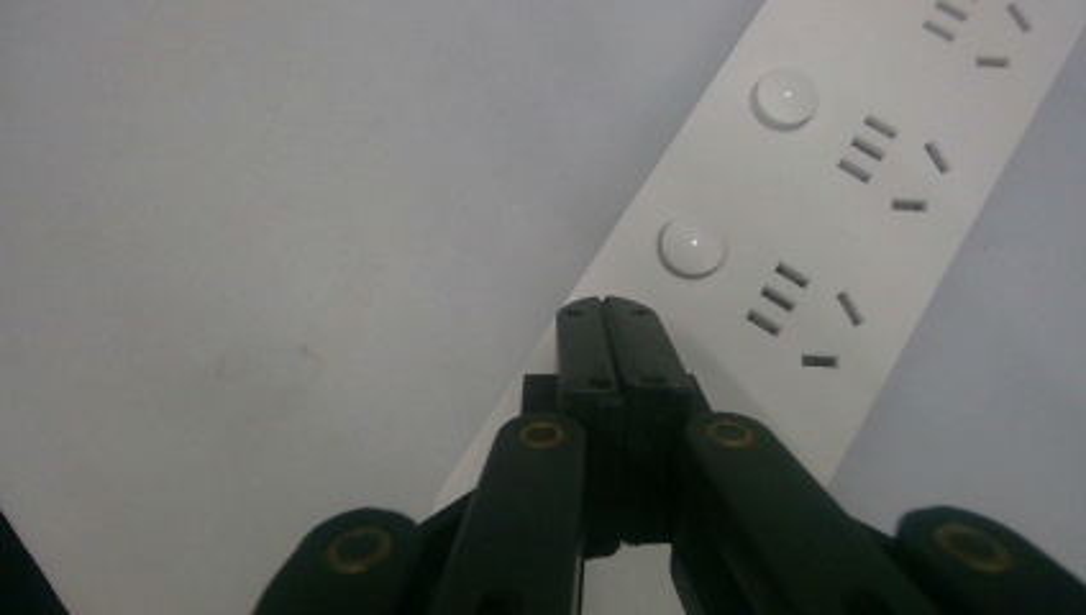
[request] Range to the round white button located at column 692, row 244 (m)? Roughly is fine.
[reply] 0.12
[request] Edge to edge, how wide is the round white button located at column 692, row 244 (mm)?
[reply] 15
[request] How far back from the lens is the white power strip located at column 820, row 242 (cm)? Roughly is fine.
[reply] 12
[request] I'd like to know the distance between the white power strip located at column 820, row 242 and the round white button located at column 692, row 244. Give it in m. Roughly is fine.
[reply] 0.03
